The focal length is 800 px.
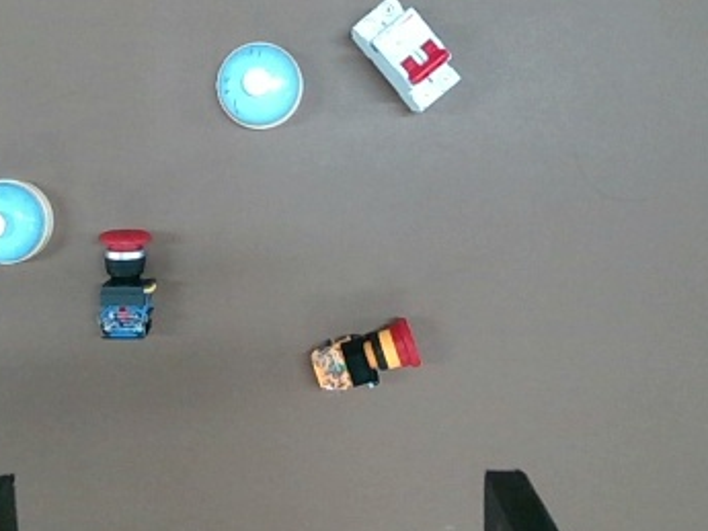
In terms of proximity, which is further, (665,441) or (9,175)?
(665,441)

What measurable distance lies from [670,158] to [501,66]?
14.8cm

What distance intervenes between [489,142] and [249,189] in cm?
18.6

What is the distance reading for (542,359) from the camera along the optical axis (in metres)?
0.633

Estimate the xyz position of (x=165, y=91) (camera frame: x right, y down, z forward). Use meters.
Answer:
(-0.143, -0.132, 0.584)

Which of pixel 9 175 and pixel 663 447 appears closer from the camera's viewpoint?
pixel 9 175

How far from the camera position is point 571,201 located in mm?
617

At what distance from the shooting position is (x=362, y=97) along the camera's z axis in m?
0.595

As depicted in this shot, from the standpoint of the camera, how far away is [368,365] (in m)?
0.595

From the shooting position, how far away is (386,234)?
0.611 meters

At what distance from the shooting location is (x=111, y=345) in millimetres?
609

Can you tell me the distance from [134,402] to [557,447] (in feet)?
1.085

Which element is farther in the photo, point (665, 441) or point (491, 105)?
point (665, 441)

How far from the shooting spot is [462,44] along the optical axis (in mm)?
594

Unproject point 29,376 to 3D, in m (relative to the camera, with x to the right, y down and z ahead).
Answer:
(-0.251, 0.086, 0.608)

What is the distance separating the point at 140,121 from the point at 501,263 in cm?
29.6

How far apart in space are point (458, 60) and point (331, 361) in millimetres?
245

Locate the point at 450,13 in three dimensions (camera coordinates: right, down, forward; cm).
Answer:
(7.2, -19.1, 59.0)

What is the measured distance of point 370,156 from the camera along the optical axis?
602mm

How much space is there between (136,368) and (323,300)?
15.3 cm

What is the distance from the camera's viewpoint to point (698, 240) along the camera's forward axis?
62.7 cm
